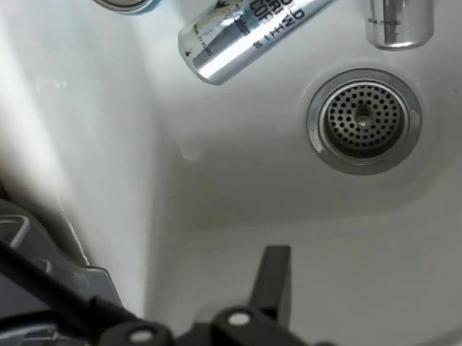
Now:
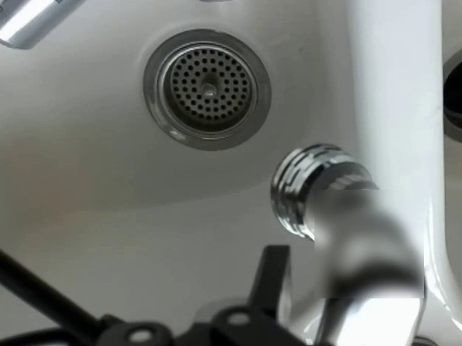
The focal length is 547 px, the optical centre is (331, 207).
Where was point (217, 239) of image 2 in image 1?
[360, 259]
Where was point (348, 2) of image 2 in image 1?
out of view
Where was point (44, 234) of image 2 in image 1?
[206, 240]
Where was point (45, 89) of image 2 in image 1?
[223, 115]
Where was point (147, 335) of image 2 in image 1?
on the gripper
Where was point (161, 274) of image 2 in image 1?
[312, 287]
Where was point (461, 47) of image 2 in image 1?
out of view
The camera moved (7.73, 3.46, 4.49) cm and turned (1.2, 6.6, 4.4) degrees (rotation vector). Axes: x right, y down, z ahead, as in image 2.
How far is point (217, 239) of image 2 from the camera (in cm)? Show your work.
Match in image 1: (360, 259)
Lens distortion: small
Without the rotation = (360, 259) rotated by (-1.2, -6.6, -4.4) degrees = (301, 271)
Parallax in x = 301 - 217 = 84 px
Pixels from centre = 301 - 331 = -30 px
Depth = (focal length * move right - pixels from centre * move ahead) / parallax = (547 * 7.73 - (-30) * 4.49) / 84 = (4228.31 - (-134.7)) / 84 = 4363.01 / 84 = 51.9 cm
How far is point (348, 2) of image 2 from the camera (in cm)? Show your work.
Match in image 1: out of view, so can't triangulate
Depth by eye ~ 29.6 cm
